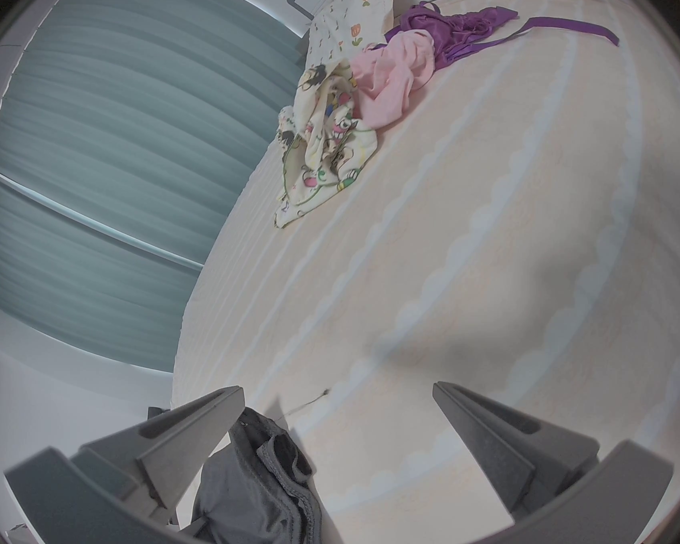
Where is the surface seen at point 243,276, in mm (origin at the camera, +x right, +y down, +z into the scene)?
(-211, 8, 431)

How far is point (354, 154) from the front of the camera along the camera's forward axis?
0.24 meters

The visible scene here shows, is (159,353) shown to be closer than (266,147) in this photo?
No

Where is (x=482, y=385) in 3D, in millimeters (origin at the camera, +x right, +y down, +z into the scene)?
(78, 60, 90)

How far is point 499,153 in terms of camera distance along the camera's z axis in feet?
0.42

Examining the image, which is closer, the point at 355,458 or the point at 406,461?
the point at 406,461

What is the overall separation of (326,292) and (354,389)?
0.10 meters

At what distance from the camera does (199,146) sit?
1.06 m

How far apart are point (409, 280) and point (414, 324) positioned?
34 millimetres

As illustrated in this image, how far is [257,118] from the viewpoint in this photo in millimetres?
1135

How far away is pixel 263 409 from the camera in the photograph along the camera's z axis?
0.21 metres

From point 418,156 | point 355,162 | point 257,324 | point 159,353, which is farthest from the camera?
point 159,353

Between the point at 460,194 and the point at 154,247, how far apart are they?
72.32 inches

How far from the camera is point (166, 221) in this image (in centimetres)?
119.1

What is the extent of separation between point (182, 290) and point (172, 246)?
412 millimetres

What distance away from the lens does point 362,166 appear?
0.818 feet

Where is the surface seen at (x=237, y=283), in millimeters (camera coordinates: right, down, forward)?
(-236, 25, 449)

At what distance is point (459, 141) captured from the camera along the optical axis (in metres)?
0.16

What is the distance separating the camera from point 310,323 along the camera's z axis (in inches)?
8.28

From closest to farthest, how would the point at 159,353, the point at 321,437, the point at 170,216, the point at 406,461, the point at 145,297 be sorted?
1. the point at 406,461
2. the point at 321,437
3. the point at 170,216
4. the point at 145,297
5. the point at 159,353

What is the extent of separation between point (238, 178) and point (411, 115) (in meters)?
1.41

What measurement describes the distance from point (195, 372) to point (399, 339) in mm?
690

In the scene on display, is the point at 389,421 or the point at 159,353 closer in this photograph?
the point at 389,421
